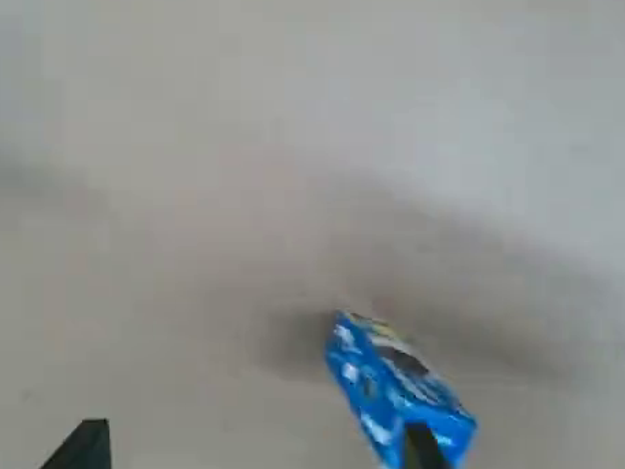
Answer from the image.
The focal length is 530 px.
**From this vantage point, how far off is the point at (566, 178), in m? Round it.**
0.53

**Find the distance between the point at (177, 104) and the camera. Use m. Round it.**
0.44

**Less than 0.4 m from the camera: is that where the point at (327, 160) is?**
No

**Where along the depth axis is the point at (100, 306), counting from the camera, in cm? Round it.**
47

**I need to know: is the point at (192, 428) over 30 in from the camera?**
No

